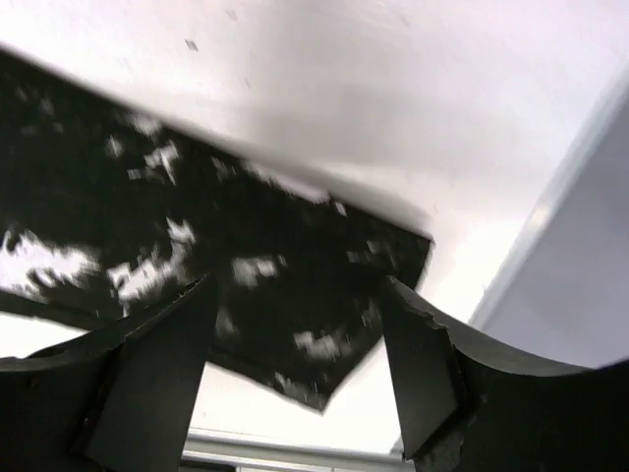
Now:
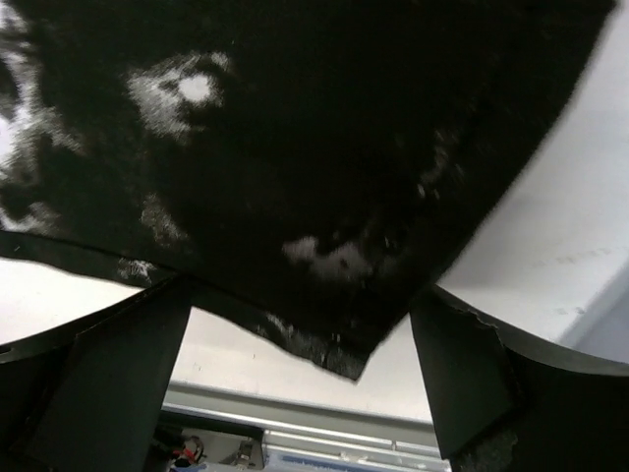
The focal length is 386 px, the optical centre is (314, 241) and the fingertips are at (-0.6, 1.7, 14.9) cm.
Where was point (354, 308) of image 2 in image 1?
[327, 369]
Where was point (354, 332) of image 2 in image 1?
[325, 383]
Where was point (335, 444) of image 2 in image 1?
out of view
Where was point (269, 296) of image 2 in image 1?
[278, 363]
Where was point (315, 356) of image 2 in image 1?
[301, 397]
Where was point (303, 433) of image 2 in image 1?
[264, 467]
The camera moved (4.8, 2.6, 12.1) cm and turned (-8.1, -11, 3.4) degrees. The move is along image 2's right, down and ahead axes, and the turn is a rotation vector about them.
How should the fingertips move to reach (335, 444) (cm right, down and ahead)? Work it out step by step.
In image 1: out of view, so can't triangulate
Depth by eye ≈ 27.8 cm
Right of the camera ≈ 1.5 cm
Down from the camera ≈ 14.8 cm
Offset = (right, down, depth) − fingertips = (1.5, 14.8, 27.8) − (-0.6, 1.7, 14.9) = (2.1, 13.1, 12.9) cm
If I closed now, would that point be between the fingertips? no
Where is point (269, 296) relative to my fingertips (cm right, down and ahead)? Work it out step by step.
In image 1: (278, 363)
Lens distortion: small
Without the rotation = (278, 363) rotated by (8.1, 11, -3.4) degrees = (358, 305)
Disparity in x = 358 − 269 = 89 px
Pixels from centre = 358 − 314 = 44 px
Depth = (focal length × move right − pixels from centre × move ahead) ÷ disparity = (386 × 4.8 − 44 × 12.1) ÷ 89 = (1852.8 − 532.4) ÷ 89 = 1320.4 ÷ 89 = 14.8 cm
Right of the camera = (x − centre x) × depth ÷ focal length = (269 − 314) × 14.8 ÷ 386 = -1.7 cm
Down from the camera = (y − centre y) × depth ÷ focal length = (296 − 241) × 14.8 ÷ 386 = 2.1 cm
Offset = (right, down, depth) − fingertips = (-1.7, 2.1, 14.8) − (-0.6, 1.7, 14.9) = (-1.1, 0.4, -0.1) cm
If I closed now, would that point be between the fingertips? yes
